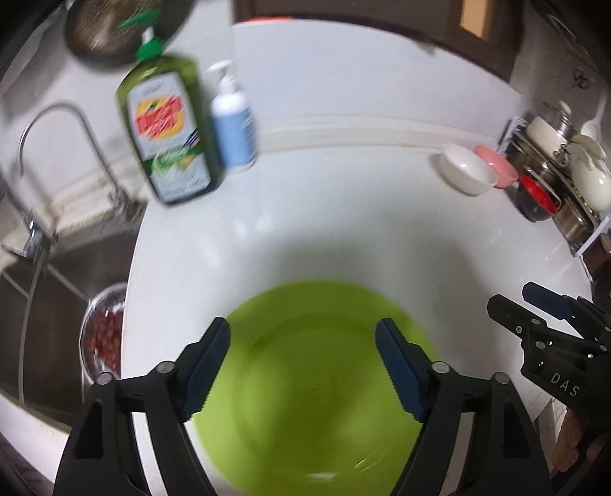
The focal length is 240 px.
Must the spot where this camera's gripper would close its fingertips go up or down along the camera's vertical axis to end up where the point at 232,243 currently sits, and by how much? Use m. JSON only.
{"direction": "up", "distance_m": 0.053}

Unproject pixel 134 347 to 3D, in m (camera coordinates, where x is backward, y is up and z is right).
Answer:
(-0.194, -0.096, -0.182)

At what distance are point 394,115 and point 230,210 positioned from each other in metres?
0.367

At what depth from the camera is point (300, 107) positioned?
13.60 inches

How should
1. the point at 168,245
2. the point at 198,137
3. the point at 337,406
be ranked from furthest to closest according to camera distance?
the point at 168,245
the point at 198,137
the point at 337,406

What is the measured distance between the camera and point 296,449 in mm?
149

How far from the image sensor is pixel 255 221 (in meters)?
0.295

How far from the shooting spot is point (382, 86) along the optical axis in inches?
12.86

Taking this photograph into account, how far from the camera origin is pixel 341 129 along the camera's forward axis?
384 mm

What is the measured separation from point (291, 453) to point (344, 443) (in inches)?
1.81

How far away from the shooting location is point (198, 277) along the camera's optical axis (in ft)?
0.811

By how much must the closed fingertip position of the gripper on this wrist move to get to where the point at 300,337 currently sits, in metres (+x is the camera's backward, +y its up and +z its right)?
(-0.072, -0.035, -0.002)

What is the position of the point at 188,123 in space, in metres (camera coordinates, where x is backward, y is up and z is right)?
(-0.224, 0.163, -0.138)

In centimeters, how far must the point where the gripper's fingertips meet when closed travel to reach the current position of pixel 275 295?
8.5

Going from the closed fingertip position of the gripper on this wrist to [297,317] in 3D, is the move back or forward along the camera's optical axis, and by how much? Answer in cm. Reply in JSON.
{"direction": "forward", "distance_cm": 7.6}

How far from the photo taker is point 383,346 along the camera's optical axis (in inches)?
3.99

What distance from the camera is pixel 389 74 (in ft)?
1.001

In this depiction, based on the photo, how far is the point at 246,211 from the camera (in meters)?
0.305

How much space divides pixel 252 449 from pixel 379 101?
1.750 ft

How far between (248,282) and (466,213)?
14.08 inches

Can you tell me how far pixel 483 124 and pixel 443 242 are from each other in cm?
45.6

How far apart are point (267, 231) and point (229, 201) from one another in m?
0.085

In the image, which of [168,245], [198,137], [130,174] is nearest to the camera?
[198,137]

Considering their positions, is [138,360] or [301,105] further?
[301,105]

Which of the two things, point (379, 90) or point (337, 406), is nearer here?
point (337, 406)

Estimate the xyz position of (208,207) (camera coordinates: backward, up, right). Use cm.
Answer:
(-31.0, 7.4, -13.3)

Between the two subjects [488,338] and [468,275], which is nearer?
[488,338]
